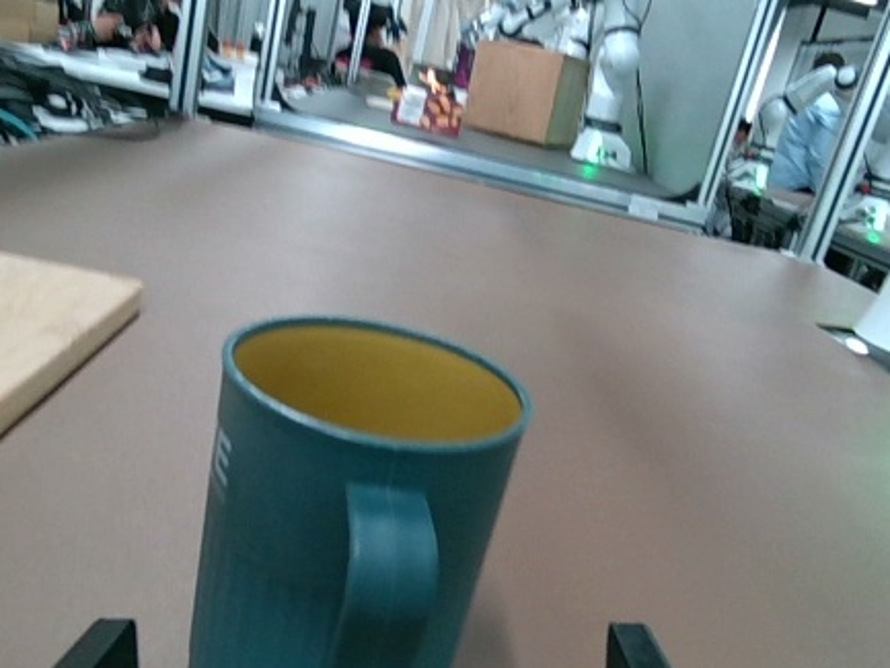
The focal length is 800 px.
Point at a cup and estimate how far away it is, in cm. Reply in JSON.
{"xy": [366, 440], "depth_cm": 16.8}
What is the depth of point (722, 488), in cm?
42.1
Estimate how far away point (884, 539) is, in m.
0.403
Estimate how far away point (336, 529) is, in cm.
17.3
